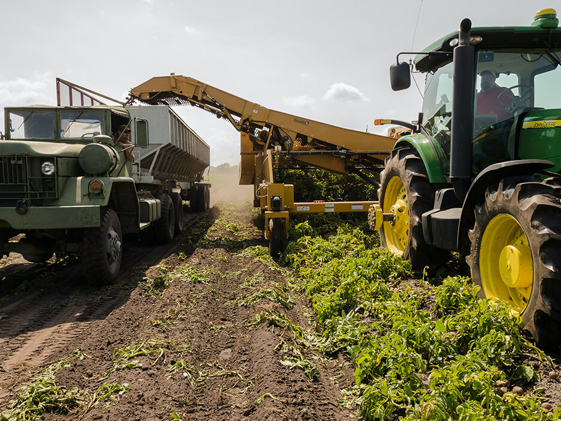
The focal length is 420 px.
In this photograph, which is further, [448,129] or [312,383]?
[448,129]

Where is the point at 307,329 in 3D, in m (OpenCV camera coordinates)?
(0.26, 1.16, 4.15)

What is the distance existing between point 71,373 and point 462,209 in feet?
11.7

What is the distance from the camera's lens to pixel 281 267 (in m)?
6.60

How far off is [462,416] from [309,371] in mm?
1183

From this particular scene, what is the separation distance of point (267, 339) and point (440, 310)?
1.58 m

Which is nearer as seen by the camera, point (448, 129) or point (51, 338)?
point (51, 338)

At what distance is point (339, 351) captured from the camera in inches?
141

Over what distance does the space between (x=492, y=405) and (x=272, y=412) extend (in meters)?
1.26

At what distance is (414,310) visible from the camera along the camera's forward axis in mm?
3769

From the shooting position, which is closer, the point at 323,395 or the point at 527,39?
the point at 323,395

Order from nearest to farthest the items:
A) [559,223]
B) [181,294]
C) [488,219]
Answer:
[559,223]
[488,219]
[181,294]

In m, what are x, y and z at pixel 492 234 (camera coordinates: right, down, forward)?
(1.81, 0.20, 3.65)

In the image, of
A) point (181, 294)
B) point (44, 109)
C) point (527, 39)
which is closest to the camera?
point (527, 39)

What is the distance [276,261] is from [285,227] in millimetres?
666

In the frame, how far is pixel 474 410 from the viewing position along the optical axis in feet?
7.60

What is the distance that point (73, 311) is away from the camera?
4848 mm

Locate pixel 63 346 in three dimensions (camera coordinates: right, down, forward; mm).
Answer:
(-1962, 1231, 3827)

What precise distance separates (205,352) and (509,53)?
422 cm

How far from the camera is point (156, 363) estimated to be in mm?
3341

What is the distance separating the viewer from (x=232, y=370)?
3.31 meters

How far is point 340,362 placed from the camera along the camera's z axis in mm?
3417

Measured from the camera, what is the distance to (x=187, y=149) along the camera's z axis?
12.4 m
